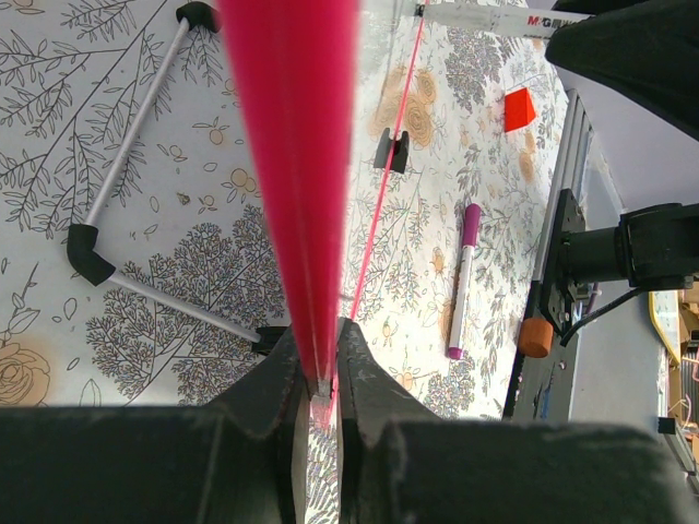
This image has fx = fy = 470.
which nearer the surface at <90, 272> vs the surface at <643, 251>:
the surface at <90, 272>
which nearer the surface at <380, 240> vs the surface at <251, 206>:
the surface at <251, 206>
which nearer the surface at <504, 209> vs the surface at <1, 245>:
the surface at <1, 245>
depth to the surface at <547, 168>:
60.5 cm
